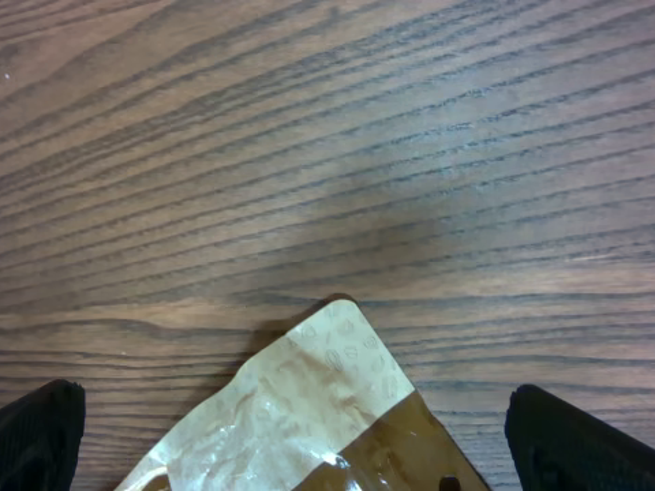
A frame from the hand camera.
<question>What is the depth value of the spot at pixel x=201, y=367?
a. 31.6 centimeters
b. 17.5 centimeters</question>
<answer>b</answer>
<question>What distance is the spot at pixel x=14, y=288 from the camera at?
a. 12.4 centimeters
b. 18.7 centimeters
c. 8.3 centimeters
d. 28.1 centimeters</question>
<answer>b</answer>
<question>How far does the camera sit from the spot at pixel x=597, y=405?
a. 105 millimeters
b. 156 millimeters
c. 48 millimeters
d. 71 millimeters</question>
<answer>b</answer>
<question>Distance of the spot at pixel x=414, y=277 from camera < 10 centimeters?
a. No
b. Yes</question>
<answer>a</answer>
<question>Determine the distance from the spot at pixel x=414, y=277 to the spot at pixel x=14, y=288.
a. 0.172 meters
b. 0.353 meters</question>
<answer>a</answer>
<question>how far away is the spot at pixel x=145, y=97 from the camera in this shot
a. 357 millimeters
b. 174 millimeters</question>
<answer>b</answer>
